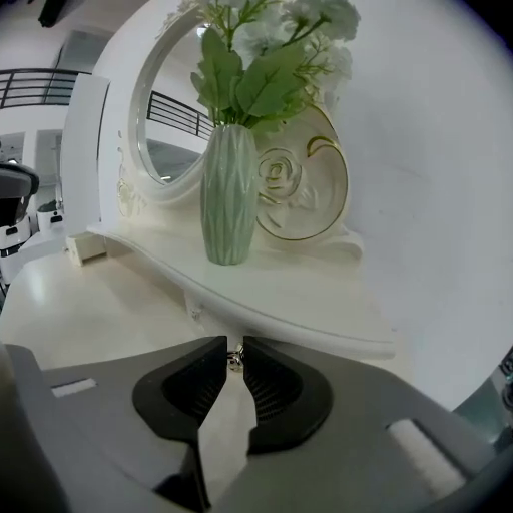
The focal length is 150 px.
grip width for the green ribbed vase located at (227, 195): 4.6 cm
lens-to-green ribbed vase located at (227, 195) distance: 10.9 cm
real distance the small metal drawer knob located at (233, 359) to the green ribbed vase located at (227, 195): 12.1 cm
